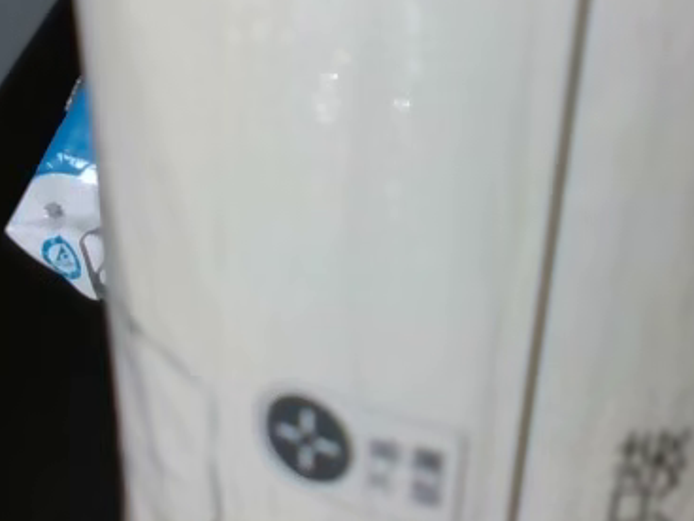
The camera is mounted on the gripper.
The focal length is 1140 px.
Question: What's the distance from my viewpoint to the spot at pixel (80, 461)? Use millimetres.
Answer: approx. 417 millimetres

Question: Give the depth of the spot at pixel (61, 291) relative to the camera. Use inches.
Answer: approx. 17.9 inches

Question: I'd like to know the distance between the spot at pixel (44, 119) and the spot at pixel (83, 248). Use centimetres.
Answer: approx. 16.6 centimetres

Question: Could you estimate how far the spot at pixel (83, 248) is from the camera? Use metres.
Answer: approx. 0.344 metres

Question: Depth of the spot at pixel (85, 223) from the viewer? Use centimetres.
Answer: approx. 34.2 centimetres

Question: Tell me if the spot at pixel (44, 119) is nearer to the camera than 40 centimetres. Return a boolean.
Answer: false

